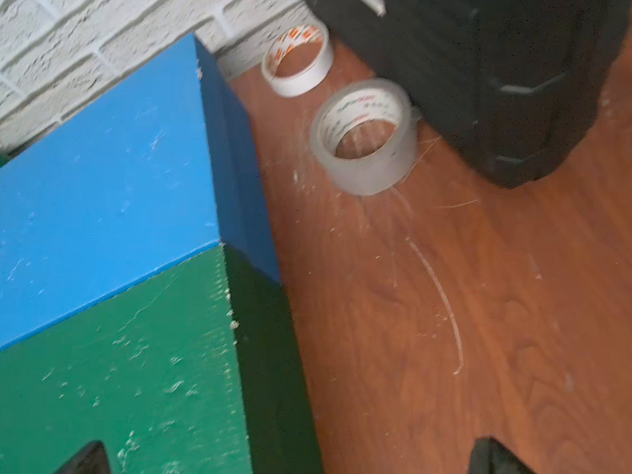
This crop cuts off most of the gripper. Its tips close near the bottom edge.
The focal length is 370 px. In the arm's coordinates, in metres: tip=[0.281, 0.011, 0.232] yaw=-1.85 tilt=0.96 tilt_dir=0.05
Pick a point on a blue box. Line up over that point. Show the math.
Blue box: at (136, 186)
Spot straight below the gripper: (419, 443)
Gap right in the picture ≈ -0.215 m
Gap up in the picture ≈ 0.199 m
Picture right, in the arm's axes = (cos(yaw), sin(yaw)) = (cos(-1.85), sin(-1.85)) = (-0.276, -0.961)
Picture up, in the arm's axes = (-sin(yaw), cos(yaw)) = (0.961, -0.276)
Move = gap right * picture right + gap up * picture up = -0.215 * (-0.276, -0.961) + 0.199 * (0.961, -0.276) = (0.251, 0.152) m
New position = tip + move = (0.281, 0.011) + (0.251, 0.152) = (0.532, 0.163) m
Distance to move = sqrt(0.251^2 + 0.152^2) = 0.293 m
Lined up before the move (within 0.02 m)? 0.293 >= 0.02, so no
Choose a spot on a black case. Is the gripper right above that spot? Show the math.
Black case: at (496, 37)
Spot straight below the gripper: (419, 443)
Gap right in the picture ≈ 0.081 m
Gap up in the picture ≈ 0.178 m
Picture right, in the arm's axes = (cos(yaw), sin(yaw)) = (cos(-1.85), sin(-1.85)) = (-0.276, -0.961)
Picture up, in the arm's axes = (-sin(yaw), cos(yaw)) = (0.961, -0.276)
Move = gap right * picture right + gap up * picture up = 0.081 * (-0.276, -0.961) + 0.178 * (0.961, -0.276) = (0.149, -0.127) m
New position = tip + move = (0.281, 0.011) + (0.149, -0.127) = (0.430, -0.116) m
Distance to move = sqrt(0.149^2 + (-0.127)^2) = 0.196 m
Lined up (within 0.02 m)? 0.196 >= 0.02, so no
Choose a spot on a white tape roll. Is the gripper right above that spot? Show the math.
White tape roll: at (375, 99)
Spot straight below the gripper: (419, 443)
Gap right in the picture ≈ -0.003 m
Gap up in the picture ≈ 0.290 m
Picture right, in the arm's axes = (cos(yaw), sin(yaw)) = (cos(-1.85), sin(-1.85)) = (-0.276, -0.961)
Picture up, in the arm's axes = (-sin(yaw), cos(yaw)) = (0.961, -0.276)
Move = gap right * picture right + gap up * picture up = -0.003 * (-0.276, -0.961) + 0.290 * (0.961, -0.276) = (0.280, -0.077) m
New position = tip + move = (0.281, 0.011) + (0.280, -0.077) = (0.561, -0.066) m
Distance to move = sqrt(0.280^2 + (-0.077)^2) = 0.290 m
Lined up (within 0.02 m)? 0.290 >= 0.02, so no
